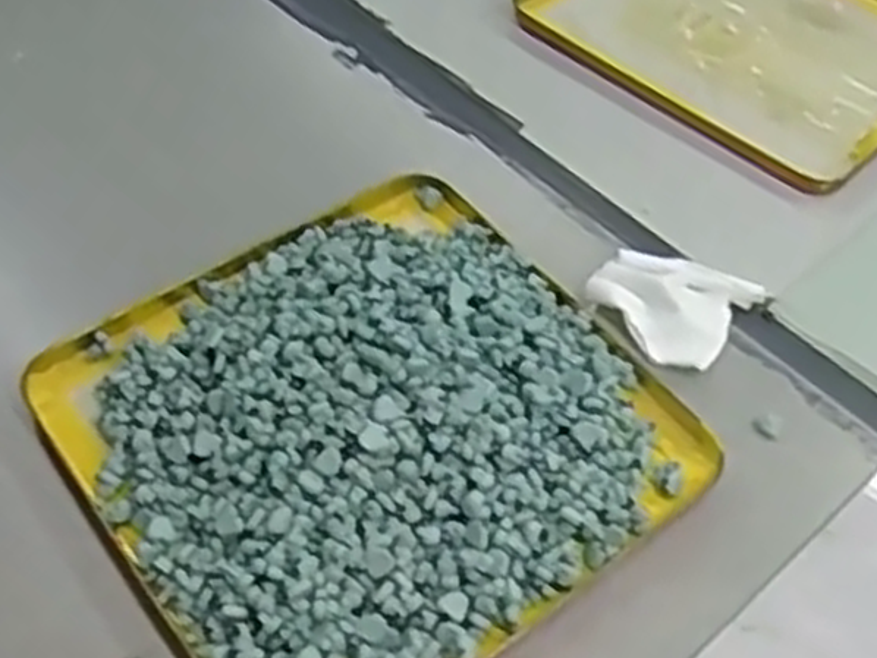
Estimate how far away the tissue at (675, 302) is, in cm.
58.2
